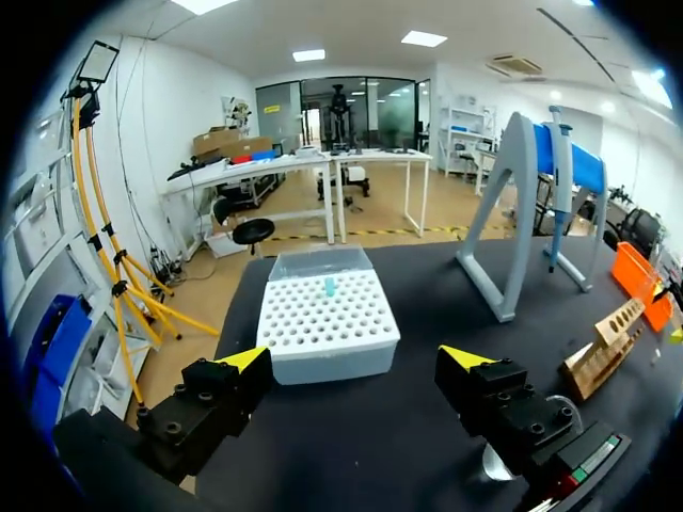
Q1. Could you work out the distance between the tip box at (324, 320) and the spot at pixel (296, 446)? No need to be exact. Answer in a sentence.
A1. Measured in 3D, the distance from the tip box at (324, 320) to the spot at pixel (296, 446) is 13 centimetres.

Q2. please estimate depth for the tip box at (324, 320)
No need to be exact. Answer in a sentence.
A2. From the lens, the tip box at (324, 320) is about 21 centimetres away.

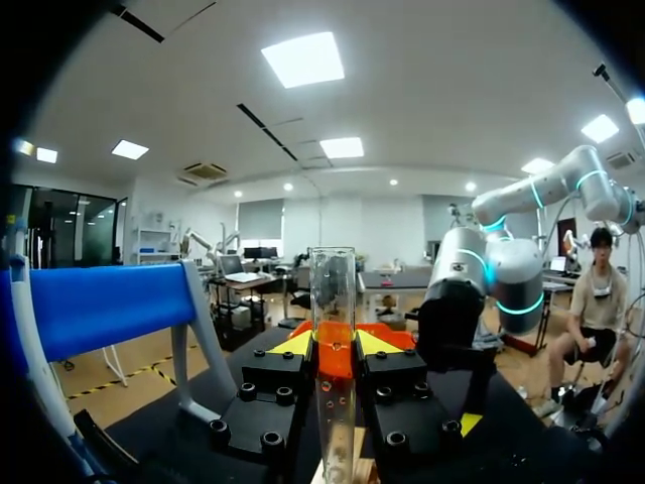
Q3. Could you work out the distance between the spot at pixel (243, 176) and the spot at pixel (502, 225)? No need to be exact. Answer in a sentence.
A3. Measured in 3D, the distance from the spot at pixel (243, 176) to the spot at pixel (502, 225) is 456 centimetres.

Q4. please estimate depth for the spot at pixel (502, 225)
No need to be exact. Answer in a sentence.
A4. From the lens, the spot at pixel (502, 225) is about 51 centimetres away.

